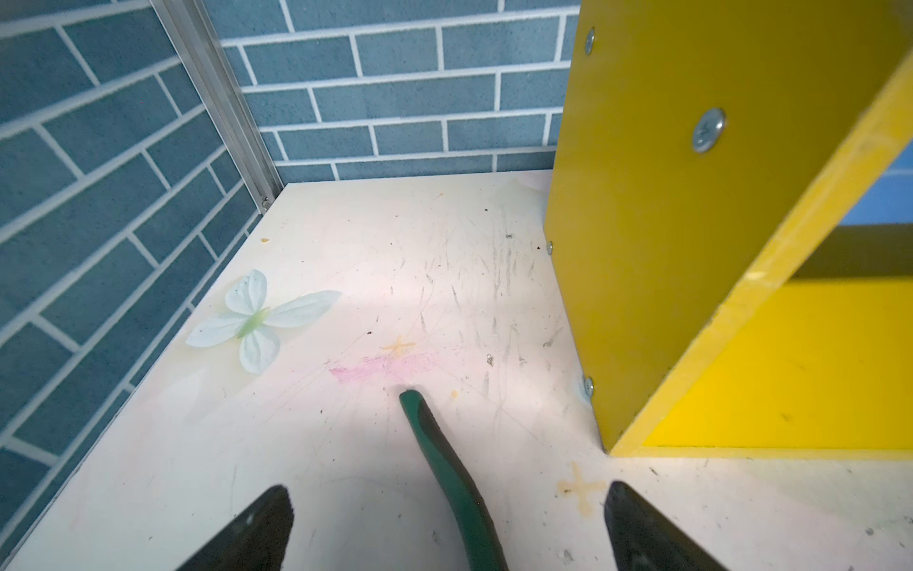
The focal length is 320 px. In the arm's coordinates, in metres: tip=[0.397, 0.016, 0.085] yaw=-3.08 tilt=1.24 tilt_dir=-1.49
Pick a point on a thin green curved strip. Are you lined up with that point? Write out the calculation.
Thin green curved strip: pixel (445, 470)
Going straight down, the gripper lands at: (451, 553)
Gap right in the image ≈ -0.002 m
Gap up in the image ≈ 0.029 m
Image right, in the arm's axes = (cos(yaw), sin(yaw)) = (cos(-3.08), sin(-3.08)) = (-0.998, -0.062)
Image up, in the arm's axes = (-sin(yaw), cos(yaw)) = (0.062, -0.998)
Move = gap right × image right + gap up × image up = -0.002 × (-0.998, -0.062) + 0.029 × (0.062, -0.998) = (0.004, -0.029) m
New position = tip + move = (0.397, 0.016) + (0.004, -0.029) = (0.401, -0.013) m
Distance to move = √(0.004² + (-0.029)²) = 0.029 m
Lined up (within 0.02 m)? 0.029 ≥ 0.02, so no
